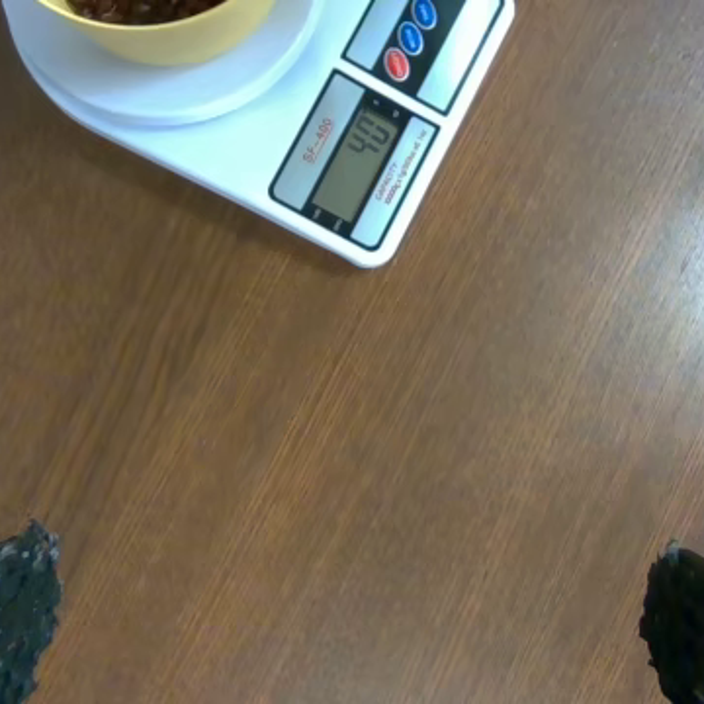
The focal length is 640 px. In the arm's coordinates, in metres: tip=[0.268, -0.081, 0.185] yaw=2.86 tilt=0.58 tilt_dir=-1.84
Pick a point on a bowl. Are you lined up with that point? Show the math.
Bowl: pixel (190, 40)
Going straight down, the gripper lands at: (364, 478)
Gap right in the image ≈ -0.066 m
Gap up in the image ≈ 0.168 m
Image right, in the arm's axes = (cos(yaw), sin(yaw)) = (cos(2.86), sin(2.86)) = (-0.961, 0.278)
Image up, in the arm's axes = (-sin(yaw), cos(yaw)) = (-0.278, -0.961)
Move = gap right × image right + gap up × image up = -0.066 × (-0.961, 0.278) + 0.168 × (-0.278, -0.961) = (0.017, -0.180) m
Goal = tip + move = (0.268, -0.081) + (0.017, -0.180) = (0.285, -0.261) m
Distance to move = √(0.017² + (-0.180)²) = 0.181 m
Lined up (within 0.02 m)? 0.181 ≥ 0.02, so no
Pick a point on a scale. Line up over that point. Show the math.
Scale: pixel (308, 126)
Going straight down, the gripper lands at: (364, 478)
Gap right in the image ≈ -0.026 m
Gap up in the image ≈ 0.158 m
Image right, in the arm's axes = (cos(yaw), sin(yaw)) = (cos(2.86), sin(2.86)) = (-0.961, 0.278)
Image up, in the arm's axes = (-sin(yaw), cos(yaw)) = (-0.278, -0.961)
Move = gap right × image right + gap up × image up = -0.026 × (-0.961, 0.278) + 0.158 × (-0.278, -0.961) = (-0.019, -0.159) m
Goal = tip + move = (0.268, -0.081) + (-0.019, -0.159) = (0.249, -0.240) m
Distance to move = √((-0.019)² + (-0.159)²) = 0.160 m
Lined up to begin with (within 0.02 m)? 0.160 ≥ 0.02, so no
